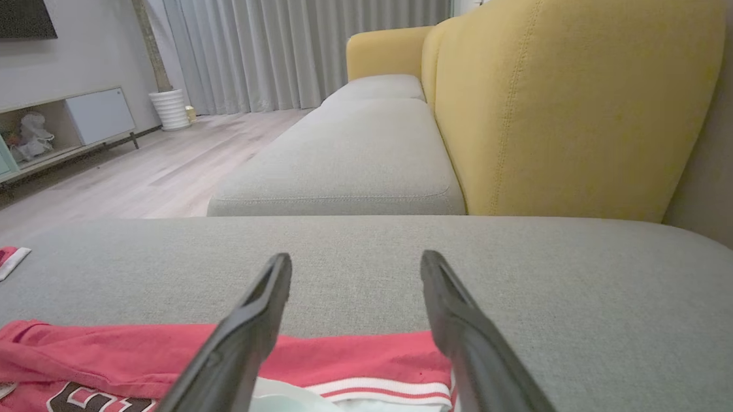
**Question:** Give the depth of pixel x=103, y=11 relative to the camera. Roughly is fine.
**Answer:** 2.77 meters

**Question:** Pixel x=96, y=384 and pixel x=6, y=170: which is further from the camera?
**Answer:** pixel x=6, y=170

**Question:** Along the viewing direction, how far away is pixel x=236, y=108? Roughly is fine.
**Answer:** 3.97 meters

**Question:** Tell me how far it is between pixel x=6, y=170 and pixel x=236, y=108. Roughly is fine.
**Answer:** 2.52 meters

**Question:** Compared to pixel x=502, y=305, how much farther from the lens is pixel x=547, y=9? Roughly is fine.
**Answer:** 0.18 meters

